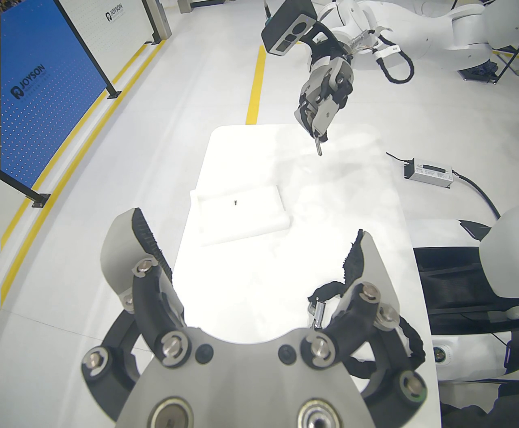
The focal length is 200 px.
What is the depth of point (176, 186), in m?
1.466
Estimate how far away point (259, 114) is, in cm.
177.3
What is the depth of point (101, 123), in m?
2.027
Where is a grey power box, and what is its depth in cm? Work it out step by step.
Location: (438, 174)
Endpoints: (404, 166), (452, 177)
Span in pixels = √((452 − 404)² + (177 − 166)²) = 49 px
Actual span ≈ 29.3 cm
Distance from the camera = focal length × actual span ÷ span in pixels = 200 × 29.3 ÷ 49 = 119.6 cm
